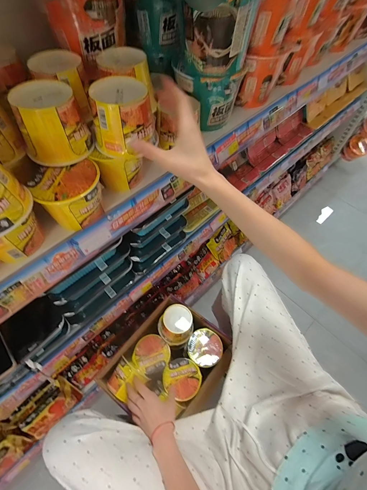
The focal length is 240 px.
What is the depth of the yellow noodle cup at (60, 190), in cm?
36.8
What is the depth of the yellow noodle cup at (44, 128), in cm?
34.1
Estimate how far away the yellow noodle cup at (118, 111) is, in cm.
35.2
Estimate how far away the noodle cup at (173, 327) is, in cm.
67.7
